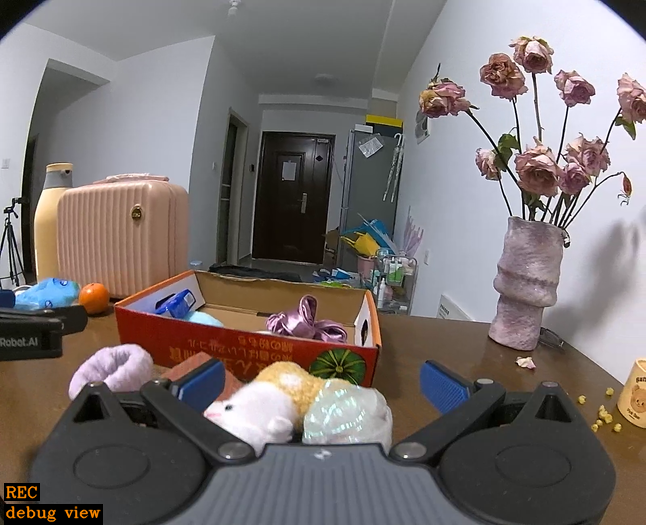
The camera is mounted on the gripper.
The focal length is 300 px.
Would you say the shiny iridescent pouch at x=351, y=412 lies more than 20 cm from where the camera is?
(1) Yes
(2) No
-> (2)
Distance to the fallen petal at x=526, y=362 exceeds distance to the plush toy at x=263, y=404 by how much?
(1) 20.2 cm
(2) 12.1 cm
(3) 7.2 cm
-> (1)
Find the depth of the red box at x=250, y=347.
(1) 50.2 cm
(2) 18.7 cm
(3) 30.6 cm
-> (3)
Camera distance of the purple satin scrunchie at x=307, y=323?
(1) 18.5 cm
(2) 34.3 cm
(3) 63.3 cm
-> (2)
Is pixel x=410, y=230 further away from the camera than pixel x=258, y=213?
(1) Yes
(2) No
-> (2)
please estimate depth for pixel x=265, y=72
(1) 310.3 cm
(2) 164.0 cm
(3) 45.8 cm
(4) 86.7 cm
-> (1)
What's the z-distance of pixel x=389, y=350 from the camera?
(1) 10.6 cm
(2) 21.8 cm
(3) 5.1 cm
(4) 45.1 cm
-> (4)
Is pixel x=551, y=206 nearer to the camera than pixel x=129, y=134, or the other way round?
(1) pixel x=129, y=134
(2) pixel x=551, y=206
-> (2)
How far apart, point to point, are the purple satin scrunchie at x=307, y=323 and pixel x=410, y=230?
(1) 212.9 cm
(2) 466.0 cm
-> (1)
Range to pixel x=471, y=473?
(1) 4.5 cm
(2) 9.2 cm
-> (1)
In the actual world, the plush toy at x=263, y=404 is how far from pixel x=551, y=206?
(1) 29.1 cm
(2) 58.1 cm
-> (2)
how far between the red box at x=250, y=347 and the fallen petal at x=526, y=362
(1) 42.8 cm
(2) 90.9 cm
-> (1)
